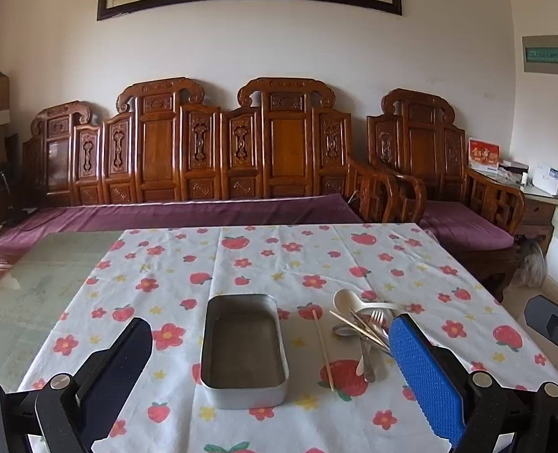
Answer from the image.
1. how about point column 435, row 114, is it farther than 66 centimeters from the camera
Yes.
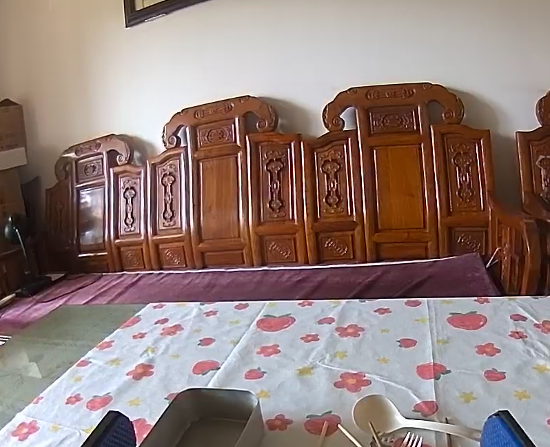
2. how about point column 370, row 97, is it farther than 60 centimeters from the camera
Yes.
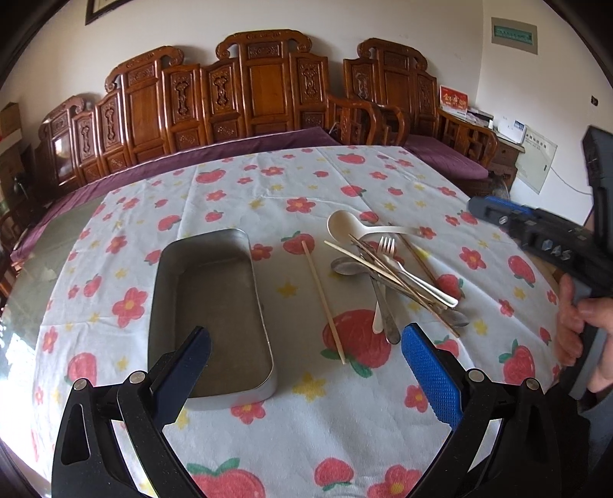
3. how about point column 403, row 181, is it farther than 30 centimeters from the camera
Yes.
